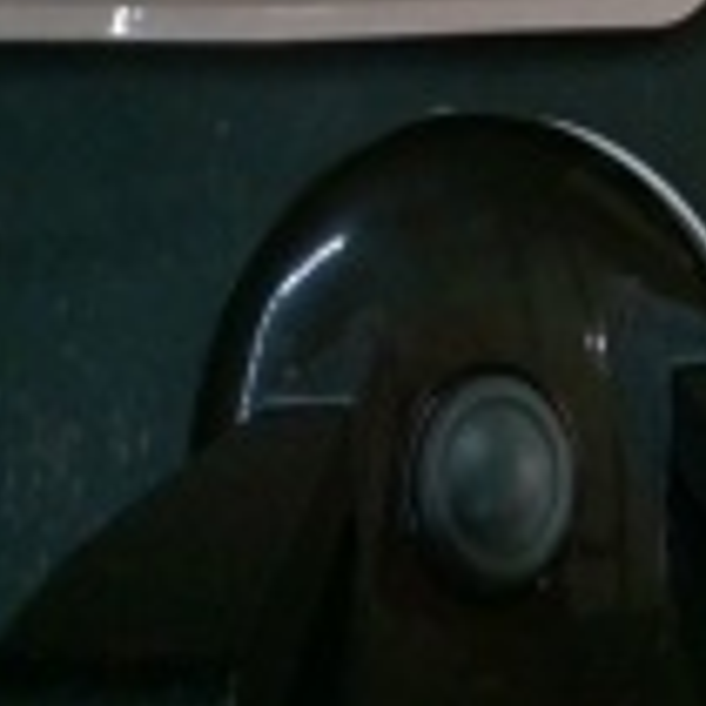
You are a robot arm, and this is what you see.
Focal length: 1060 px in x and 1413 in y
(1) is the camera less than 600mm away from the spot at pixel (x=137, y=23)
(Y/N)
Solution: Y
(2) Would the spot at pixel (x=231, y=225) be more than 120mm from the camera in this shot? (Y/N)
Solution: Y
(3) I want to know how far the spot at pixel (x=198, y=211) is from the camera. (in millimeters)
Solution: approx. 255mm
